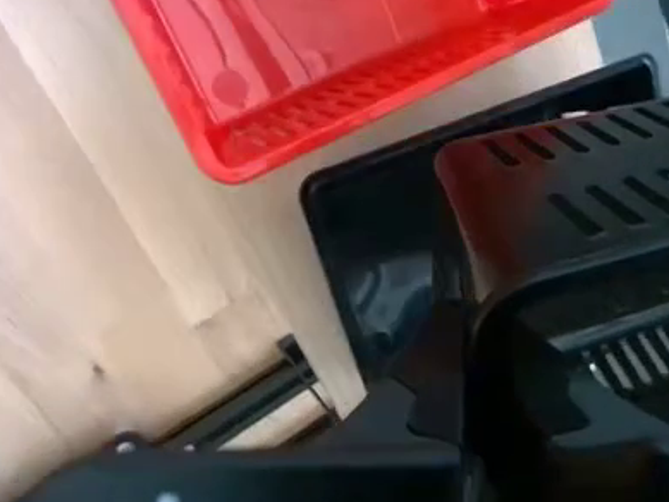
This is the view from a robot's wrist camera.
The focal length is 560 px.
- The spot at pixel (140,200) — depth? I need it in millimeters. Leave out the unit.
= 347
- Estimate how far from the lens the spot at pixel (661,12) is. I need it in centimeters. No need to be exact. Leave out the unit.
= 119
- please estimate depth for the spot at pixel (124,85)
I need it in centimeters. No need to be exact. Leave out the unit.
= 33
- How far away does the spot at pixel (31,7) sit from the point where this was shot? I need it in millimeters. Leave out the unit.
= 314
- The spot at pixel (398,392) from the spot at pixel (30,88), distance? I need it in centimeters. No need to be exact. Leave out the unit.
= 32
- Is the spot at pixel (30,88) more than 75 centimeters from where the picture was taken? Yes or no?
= No.
